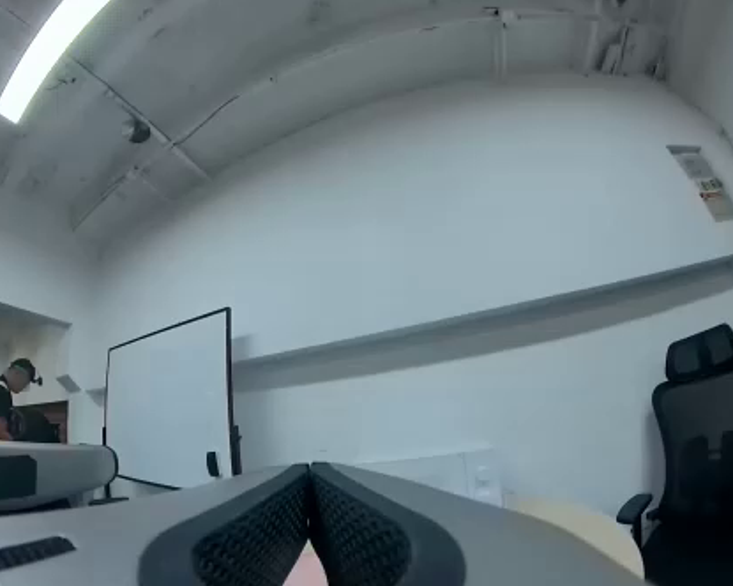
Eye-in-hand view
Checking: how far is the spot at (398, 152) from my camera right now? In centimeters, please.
Around 152.9 cm

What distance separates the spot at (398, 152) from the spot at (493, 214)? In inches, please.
Around 26.1 in

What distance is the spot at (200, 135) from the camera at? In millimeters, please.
Around 1640 mm

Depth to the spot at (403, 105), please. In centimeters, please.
Around 171.0 cm

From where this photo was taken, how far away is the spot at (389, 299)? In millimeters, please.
Around 1186 mm

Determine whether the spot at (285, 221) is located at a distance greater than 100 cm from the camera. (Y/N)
Y

